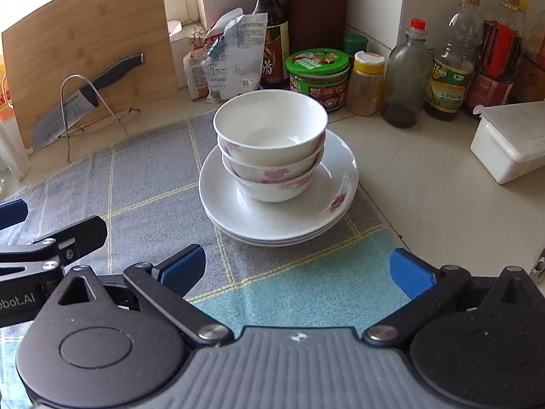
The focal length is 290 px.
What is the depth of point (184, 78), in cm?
52.3
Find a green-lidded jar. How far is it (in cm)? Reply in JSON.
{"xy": [318, 71], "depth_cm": 40.2}
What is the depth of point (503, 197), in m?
0.339
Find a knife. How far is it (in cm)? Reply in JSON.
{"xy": [82, 101], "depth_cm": 36.9}
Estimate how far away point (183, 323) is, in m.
0.059
